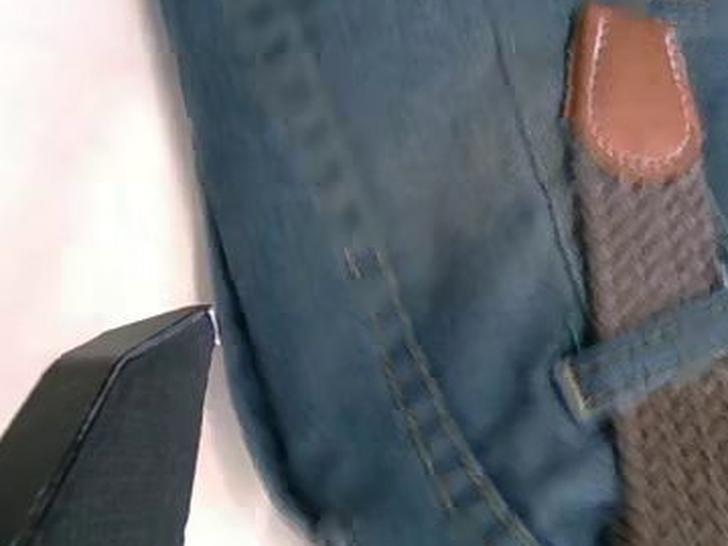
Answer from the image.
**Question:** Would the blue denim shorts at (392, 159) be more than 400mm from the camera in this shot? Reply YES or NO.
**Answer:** NO.

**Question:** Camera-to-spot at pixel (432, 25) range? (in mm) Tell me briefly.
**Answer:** I'd say 180mm.

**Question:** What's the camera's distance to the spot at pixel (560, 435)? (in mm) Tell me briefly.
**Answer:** Maybe 162mm.

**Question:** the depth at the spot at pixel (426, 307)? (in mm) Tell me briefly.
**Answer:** The camera is 169mm from the spot at pixel (426, 307).

